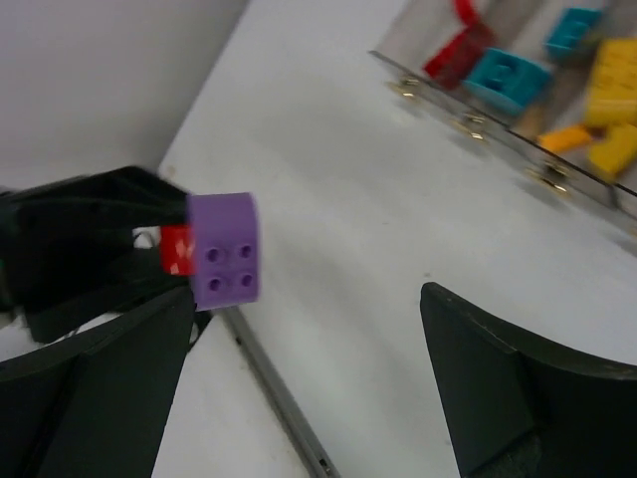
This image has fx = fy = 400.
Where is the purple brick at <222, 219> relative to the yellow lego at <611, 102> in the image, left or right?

Left.

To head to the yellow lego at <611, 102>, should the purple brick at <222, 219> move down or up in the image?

Up.

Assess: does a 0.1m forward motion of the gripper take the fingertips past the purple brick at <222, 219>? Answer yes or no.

Yes.

